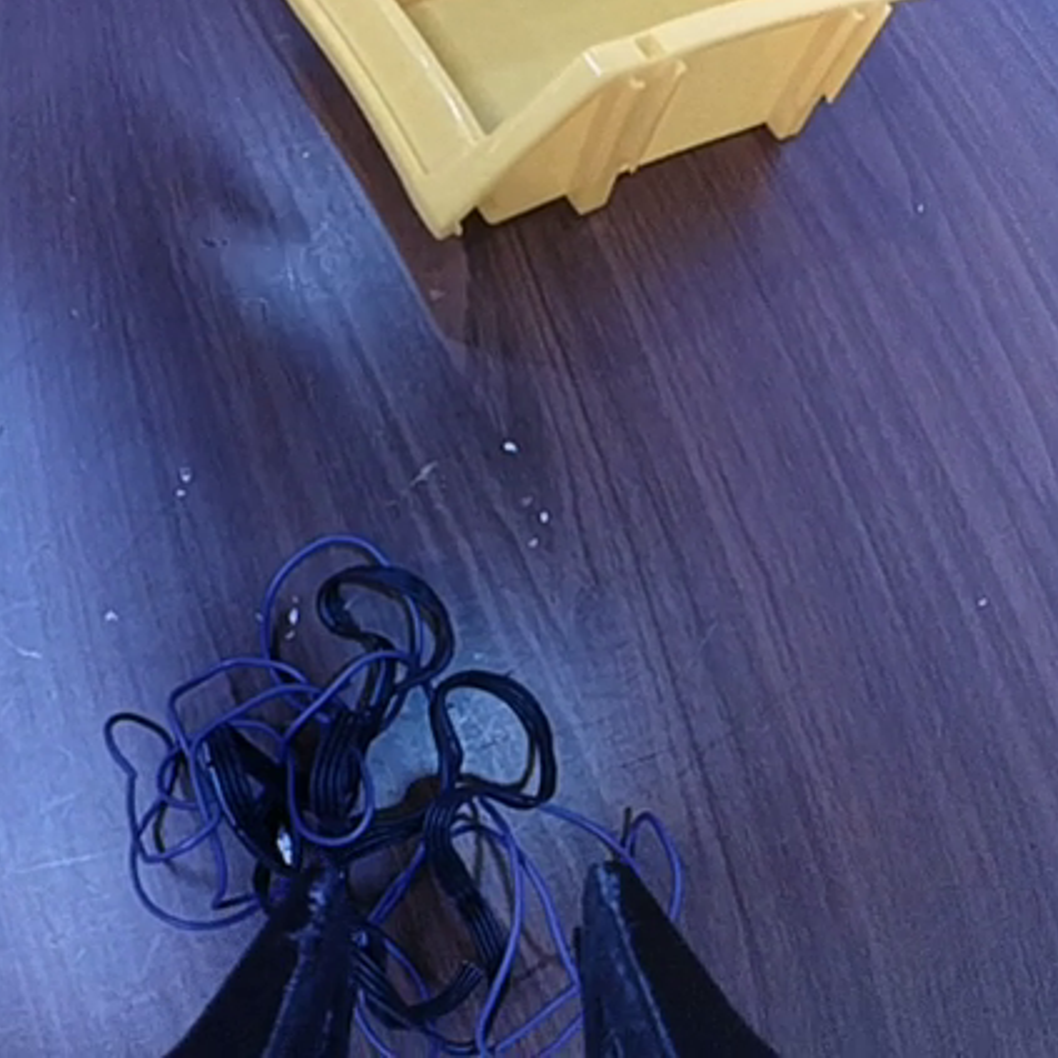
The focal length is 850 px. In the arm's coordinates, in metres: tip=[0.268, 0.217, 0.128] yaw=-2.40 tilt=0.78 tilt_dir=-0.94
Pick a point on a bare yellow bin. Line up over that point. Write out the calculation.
Bare yellow bin: pixel (544, 26)
Where the gripper would land: (417, 829)
Error right in the picture ≈ 0.045 m
Error up in the picture ≈ 0.267 m
Picture right, in the arm's axes = (cos(yaw), sin(yaw)) = (cos(-2.40), sin(-2.40)) = (-0.737, -0.675)
Picture up, in the arm's axes = (-sin(yaw), cos(yaw)) = (0.675, -0.737)
Move = error right × picture right + error up × picture up = 0.045 × (-0.737, -0.675) + 0.267 × (0.675, -0.737) = (0.147, -0.227) m
Target = tip + move = (0.268, 0.217) + (0.147, -0.227) = (0.415, -0.010) m
Distance to move = √(0.147² + (-0.227)²) = 0.270 m
Lined up before the move (within 0.02 m)? 0.270 ≥ 0.02, so no
